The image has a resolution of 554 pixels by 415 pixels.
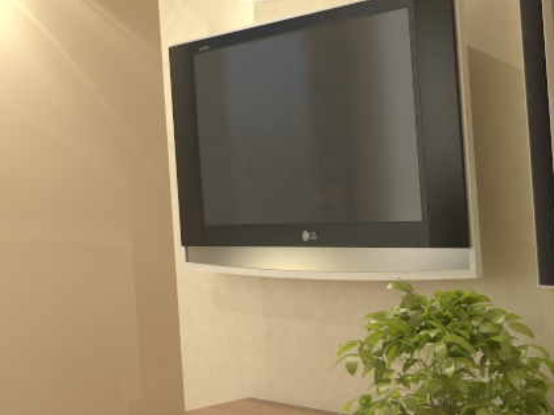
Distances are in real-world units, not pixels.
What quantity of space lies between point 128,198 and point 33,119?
1.79 feet

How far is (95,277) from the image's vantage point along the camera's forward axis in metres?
5.06

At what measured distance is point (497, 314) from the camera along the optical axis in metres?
2.69

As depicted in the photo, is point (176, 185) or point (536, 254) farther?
point (176, 185)

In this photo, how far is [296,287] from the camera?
12.1ft

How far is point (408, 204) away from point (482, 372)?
0.60m

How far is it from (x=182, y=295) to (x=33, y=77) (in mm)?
1286

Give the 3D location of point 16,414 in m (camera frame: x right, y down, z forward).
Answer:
(-1.04, 0.83, 4.85)

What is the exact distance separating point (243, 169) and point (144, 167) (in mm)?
1619

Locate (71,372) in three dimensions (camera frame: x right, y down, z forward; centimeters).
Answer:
(-85, 68, 499)

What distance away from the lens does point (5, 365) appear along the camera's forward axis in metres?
4.83

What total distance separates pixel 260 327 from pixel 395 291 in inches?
26.9

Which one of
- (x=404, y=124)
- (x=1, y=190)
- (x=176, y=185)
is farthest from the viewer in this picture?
(x=1, y=190)

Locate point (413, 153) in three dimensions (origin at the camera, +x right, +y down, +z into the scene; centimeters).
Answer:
(36, -14, 303)

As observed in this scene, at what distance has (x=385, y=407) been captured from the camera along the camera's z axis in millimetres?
2619

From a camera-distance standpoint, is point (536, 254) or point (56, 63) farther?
point (56, 63)

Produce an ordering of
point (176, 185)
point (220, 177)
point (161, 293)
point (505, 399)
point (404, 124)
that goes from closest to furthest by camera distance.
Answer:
point (505, 399) → point (404, 124) → point (220, 177) → point (176, 185) → point (161, 293)

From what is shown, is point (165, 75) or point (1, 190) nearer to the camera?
point (165, 75)

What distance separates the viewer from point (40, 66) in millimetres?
4929

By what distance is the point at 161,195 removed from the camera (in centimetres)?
526

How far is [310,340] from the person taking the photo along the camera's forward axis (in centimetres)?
364

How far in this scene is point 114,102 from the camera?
202 inches

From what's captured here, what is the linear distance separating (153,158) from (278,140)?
5.97 feet
